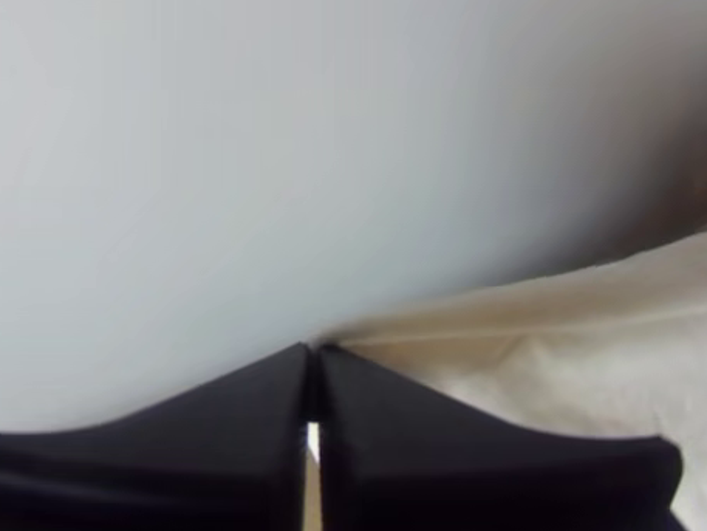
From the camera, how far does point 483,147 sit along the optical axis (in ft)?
2.002

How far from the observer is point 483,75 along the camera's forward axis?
0.570 meters

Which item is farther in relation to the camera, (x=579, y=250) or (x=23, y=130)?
(x=579, y=250)

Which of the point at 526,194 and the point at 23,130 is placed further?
the point at 526,194

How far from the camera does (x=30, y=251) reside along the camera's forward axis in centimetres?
56.1

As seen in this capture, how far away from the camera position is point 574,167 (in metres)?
0.647

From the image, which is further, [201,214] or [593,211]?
[593,211]

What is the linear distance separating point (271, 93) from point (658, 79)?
0.520 metres

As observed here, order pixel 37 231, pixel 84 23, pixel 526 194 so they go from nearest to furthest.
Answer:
pixel 84 23 → pixel 37 231 → pixel 526 194

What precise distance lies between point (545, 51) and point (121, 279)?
578 millimetres

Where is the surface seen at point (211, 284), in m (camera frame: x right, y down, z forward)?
(-0.170, 0.024, 0.625)

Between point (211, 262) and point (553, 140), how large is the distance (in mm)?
445

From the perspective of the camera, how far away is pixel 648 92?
62.1 cm

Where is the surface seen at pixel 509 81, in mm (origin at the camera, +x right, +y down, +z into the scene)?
(186, -211, 579)

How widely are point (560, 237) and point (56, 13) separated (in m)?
0.677

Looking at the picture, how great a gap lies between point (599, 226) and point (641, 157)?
116mm

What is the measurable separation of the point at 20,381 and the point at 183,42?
0.523m

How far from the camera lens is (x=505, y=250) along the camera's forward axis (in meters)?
0.680

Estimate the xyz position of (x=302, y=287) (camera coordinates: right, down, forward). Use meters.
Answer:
(-0.062, 0.027, 0.649)

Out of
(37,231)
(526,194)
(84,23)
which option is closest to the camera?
(84,23)

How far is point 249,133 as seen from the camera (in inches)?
21.74

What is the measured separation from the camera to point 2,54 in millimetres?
453

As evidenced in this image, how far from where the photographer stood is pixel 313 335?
26.87 inches
